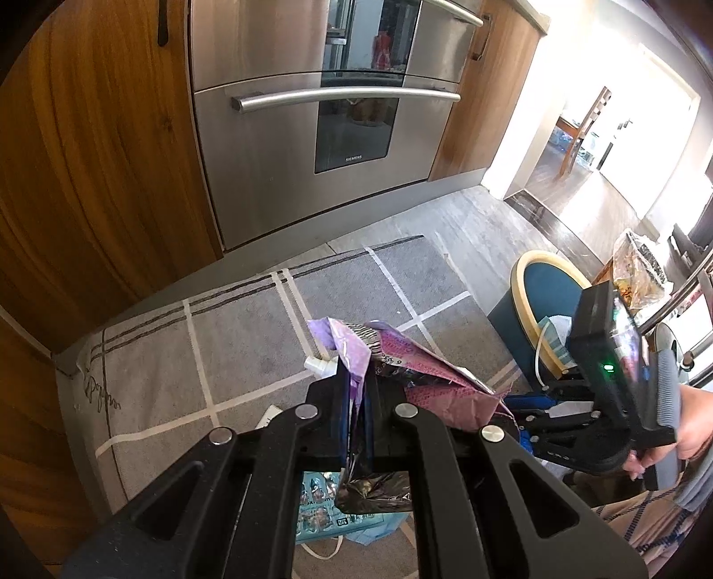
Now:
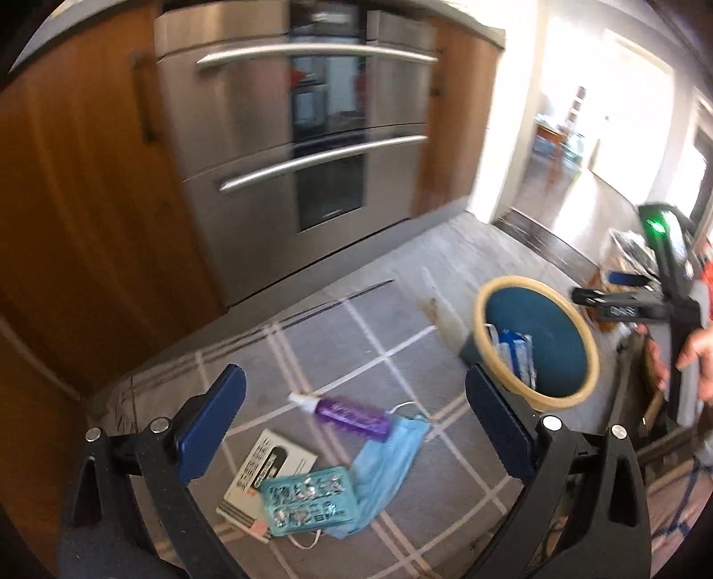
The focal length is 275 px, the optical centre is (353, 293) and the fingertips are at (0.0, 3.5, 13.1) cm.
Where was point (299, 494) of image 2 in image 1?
[317, 492]
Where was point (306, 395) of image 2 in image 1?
[325, 361]
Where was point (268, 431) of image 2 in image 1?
[275, 406]
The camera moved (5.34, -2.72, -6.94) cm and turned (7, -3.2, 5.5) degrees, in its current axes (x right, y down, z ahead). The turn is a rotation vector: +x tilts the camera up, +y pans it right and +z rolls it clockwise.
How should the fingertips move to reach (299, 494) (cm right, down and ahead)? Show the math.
Same point in image 1: (317, 492)
Lens distortion: too large to triangulate
Depth by eye ~ 22.9 cm
Right of the camera ~ -5.6 cm
Down from the camera ~ 21.2 cm
Offset = (right, down, depth) - fingertips = (-5.6, 21.2, 22.9) - (0.0, 3.5, 13.1) = (-5.6, 17.7, 9.8) cm
Between the fingers? no
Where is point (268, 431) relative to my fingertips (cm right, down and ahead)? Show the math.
Same point in image 1: (275, 406)
Lens distortion: too large to triangulate
Depth by eye ~ 28.4 cm
Right of the camera ~ -10.0 cm
Down from the camera ~ 16.3 cm
Offset = (right, down, depth) - fingertips = (-10.0, 16.3, 28.4) - (0.0, 3.5, 13.1) = (-10.0, 12.8, 15.3) cm
Between the fingers? no
